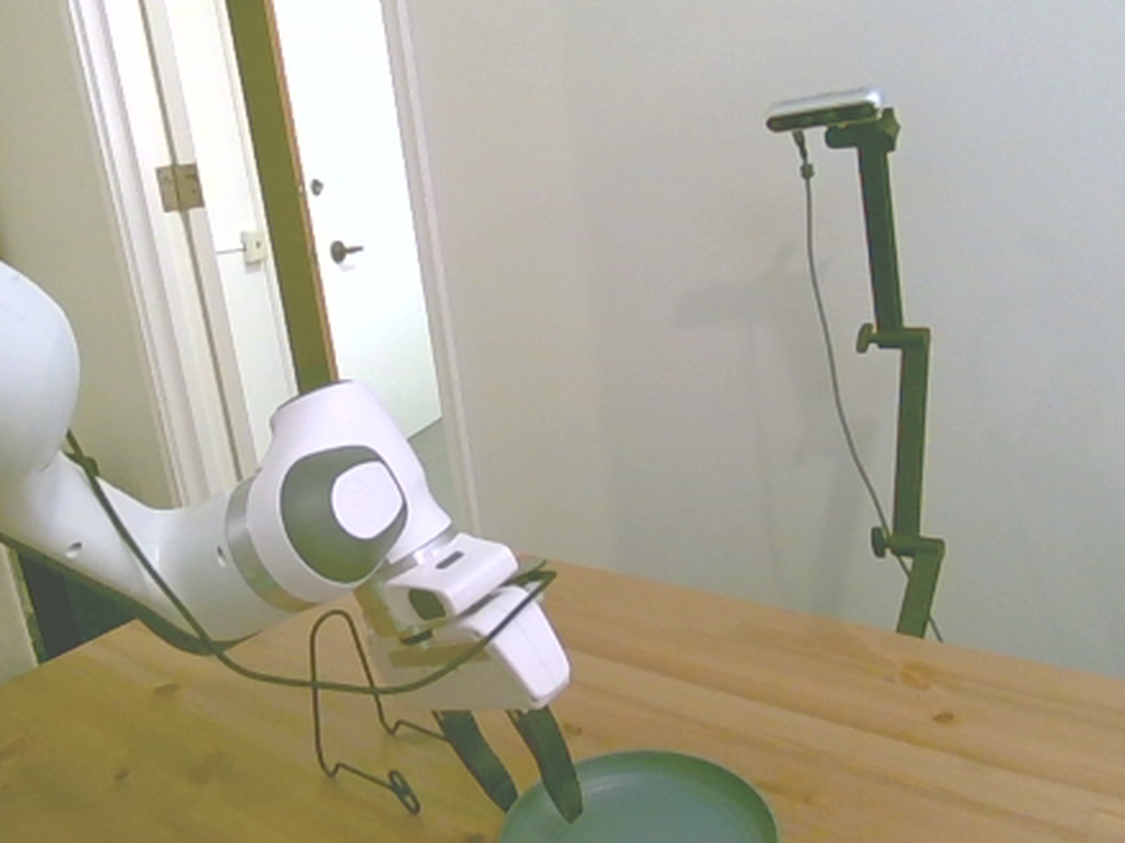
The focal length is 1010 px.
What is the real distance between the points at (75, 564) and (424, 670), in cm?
26.5
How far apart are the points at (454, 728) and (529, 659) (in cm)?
15.0
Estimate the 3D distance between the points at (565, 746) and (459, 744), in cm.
10.5
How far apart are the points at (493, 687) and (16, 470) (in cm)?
34.1
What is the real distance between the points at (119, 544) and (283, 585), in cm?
10.6
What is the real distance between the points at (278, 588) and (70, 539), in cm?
12.3
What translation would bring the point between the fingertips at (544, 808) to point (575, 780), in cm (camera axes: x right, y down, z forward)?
2.0, -3.5, -3.9
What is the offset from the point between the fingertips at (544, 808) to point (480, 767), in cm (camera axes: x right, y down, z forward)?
-4.8, -2.2, 2.4
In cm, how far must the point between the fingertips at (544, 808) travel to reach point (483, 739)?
6.9
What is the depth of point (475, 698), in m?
0.709
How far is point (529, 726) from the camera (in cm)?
68.8
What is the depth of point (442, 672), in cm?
72.9
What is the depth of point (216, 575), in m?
0.625
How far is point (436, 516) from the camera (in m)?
0.713
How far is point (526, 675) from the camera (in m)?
0.648
